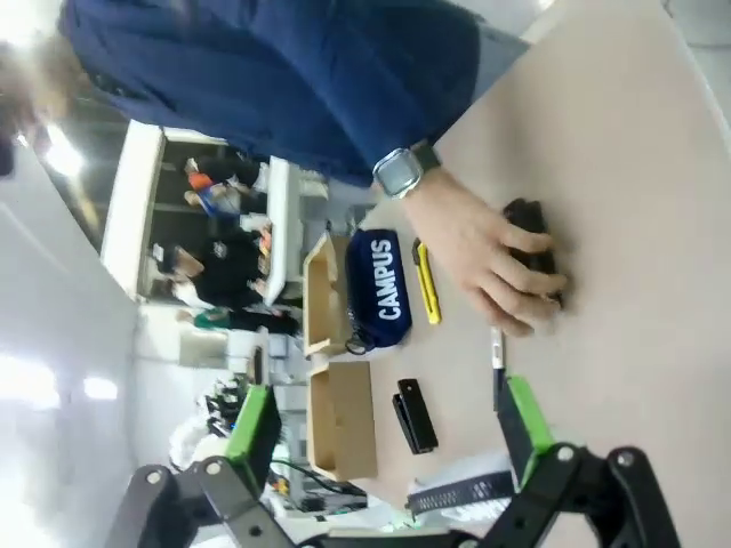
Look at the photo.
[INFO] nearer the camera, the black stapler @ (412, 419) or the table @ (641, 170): the table
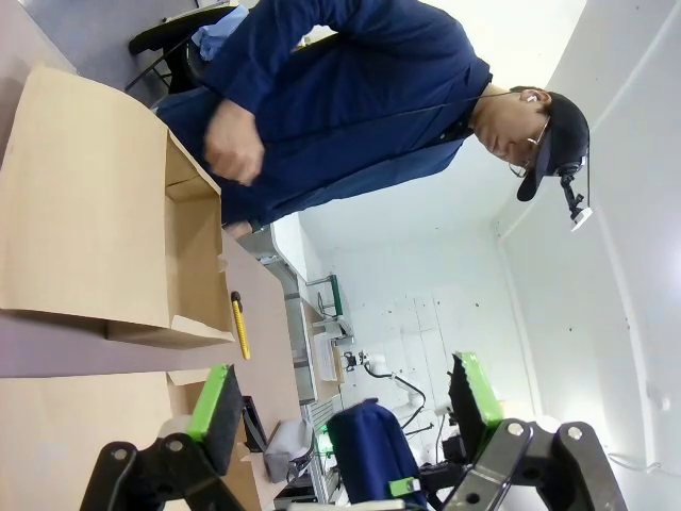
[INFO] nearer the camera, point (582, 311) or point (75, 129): point (75, 129)
